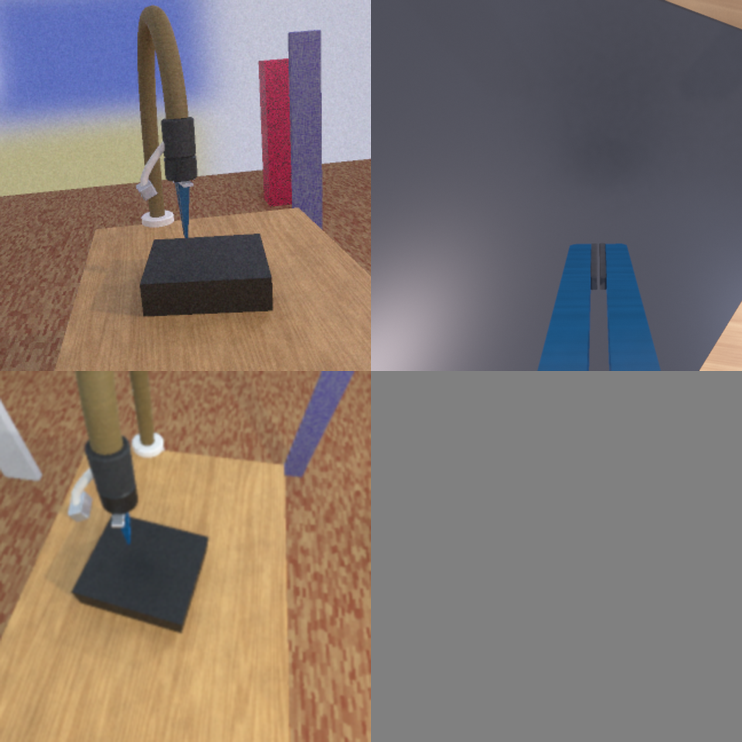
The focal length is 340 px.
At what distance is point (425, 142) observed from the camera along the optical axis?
0.14 m

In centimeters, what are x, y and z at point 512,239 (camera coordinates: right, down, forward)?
(-1.8, 2.3, 15.1)

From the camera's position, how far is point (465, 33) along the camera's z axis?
0.396ft

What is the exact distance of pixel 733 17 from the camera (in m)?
0.16

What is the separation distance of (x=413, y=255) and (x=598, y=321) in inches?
3.51

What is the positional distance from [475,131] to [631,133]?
58mm

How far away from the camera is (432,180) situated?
0.14 metres

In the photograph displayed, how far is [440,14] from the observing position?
0.393 feet

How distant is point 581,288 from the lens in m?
0.09

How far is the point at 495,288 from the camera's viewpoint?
16.3 cm

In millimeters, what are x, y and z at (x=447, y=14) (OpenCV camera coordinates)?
(-35, -57, 119)

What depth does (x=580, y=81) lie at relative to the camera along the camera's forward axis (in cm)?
12.1

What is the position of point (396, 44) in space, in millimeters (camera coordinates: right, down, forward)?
(-54, -48, 126)

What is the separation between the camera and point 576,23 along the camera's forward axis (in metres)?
0.11

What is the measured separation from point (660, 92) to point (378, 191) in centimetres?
11.8
